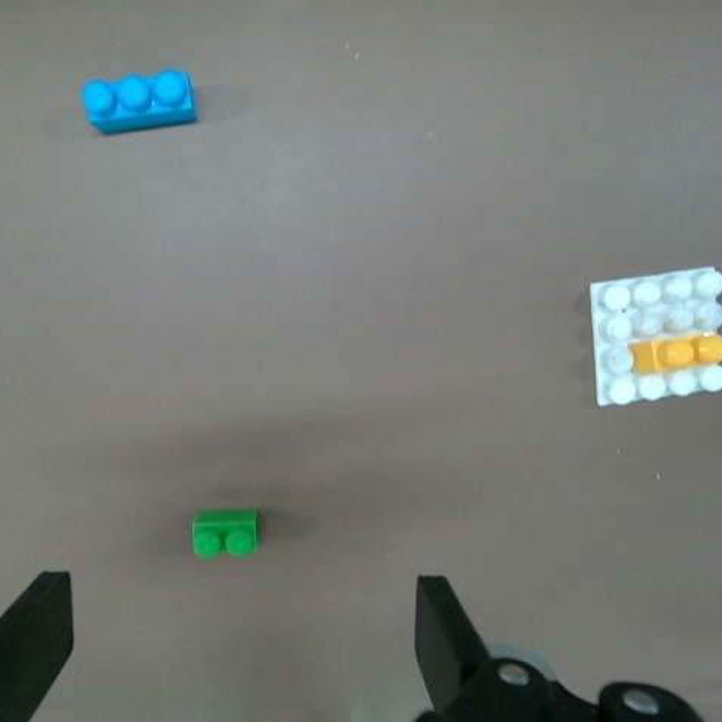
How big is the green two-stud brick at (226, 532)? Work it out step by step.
True size: about 6.3 cm
Edges: (192, 534), (257, 531)
Apparent size = sqrt((257 - 192)^2 + (534 - 531)^2) = 65 px
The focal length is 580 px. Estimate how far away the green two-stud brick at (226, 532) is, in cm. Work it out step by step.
Distance = focal length * true size / apparent size = 580 * 6.3 / 65 = 56.2 cm
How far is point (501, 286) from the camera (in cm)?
58.6
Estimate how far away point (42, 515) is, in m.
0.607
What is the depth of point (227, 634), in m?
0.630
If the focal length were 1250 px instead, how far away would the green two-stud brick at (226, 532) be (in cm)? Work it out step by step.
Distance = focal length * true size / apparent size = 1250 * 6.3 / 65 = 121.2 cm
